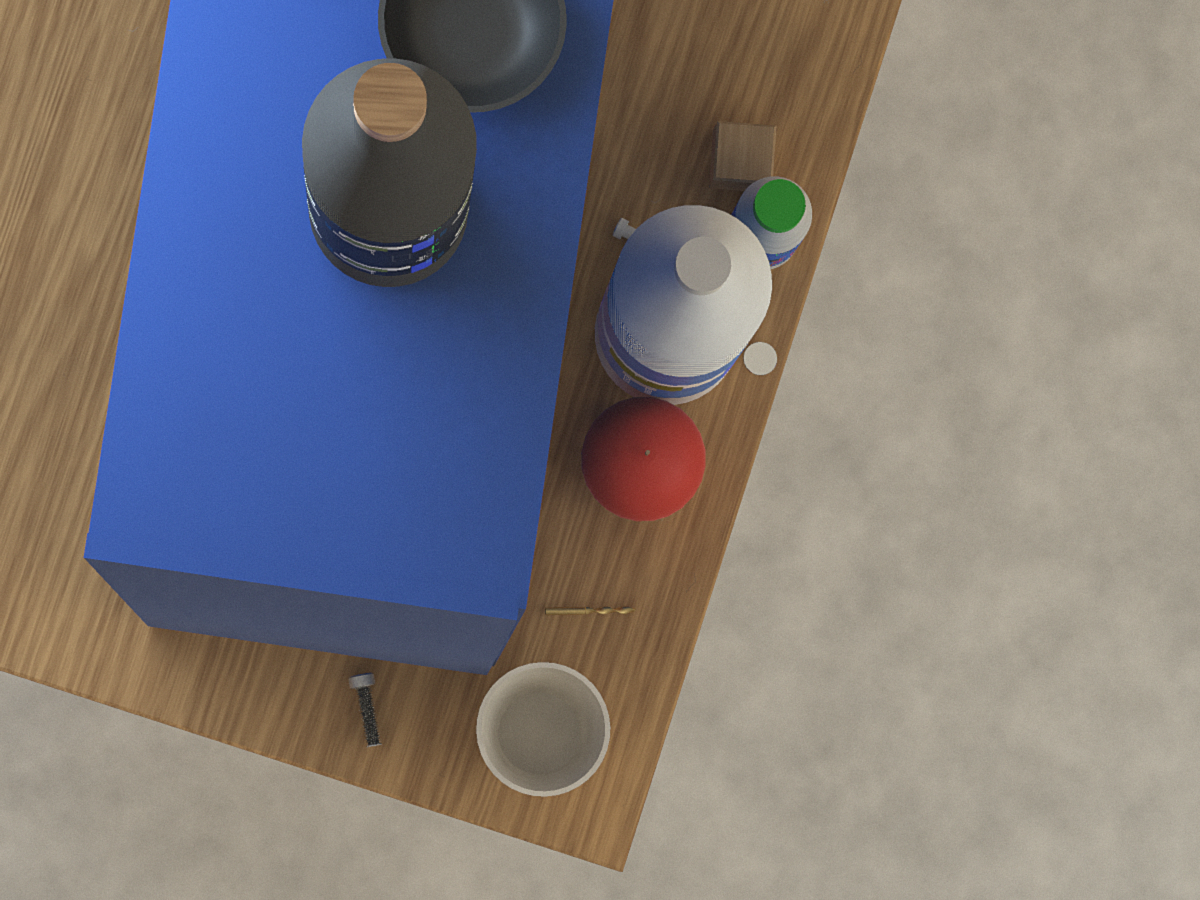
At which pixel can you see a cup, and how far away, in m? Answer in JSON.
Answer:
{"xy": [543, 729], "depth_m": 2.686}

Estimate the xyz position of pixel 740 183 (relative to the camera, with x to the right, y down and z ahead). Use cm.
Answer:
(8.5, -16.1, 269.8)

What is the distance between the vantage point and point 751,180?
8.831ft

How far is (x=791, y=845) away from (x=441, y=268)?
59.38 inches

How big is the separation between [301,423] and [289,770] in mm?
1460

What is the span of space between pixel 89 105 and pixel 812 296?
39.90 inches

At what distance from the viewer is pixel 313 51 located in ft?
6.981

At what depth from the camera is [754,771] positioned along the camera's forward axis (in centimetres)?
356.1

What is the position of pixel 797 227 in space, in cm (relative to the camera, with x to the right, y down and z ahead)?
(11.6, -13.1, 262.5)

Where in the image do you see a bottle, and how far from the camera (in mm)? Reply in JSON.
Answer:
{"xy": [388, 171], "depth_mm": 1892}

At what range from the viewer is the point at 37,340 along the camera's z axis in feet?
8.849

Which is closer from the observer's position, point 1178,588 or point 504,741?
point 504,741

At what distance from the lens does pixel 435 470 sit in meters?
2.112

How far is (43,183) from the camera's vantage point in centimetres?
270.6

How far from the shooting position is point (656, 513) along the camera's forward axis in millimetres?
2657

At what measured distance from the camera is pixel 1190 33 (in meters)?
3.635

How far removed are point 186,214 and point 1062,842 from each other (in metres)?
1.614

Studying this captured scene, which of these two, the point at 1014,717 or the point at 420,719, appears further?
the point at 1014,717

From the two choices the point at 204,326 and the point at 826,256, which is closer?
the point at 204,326
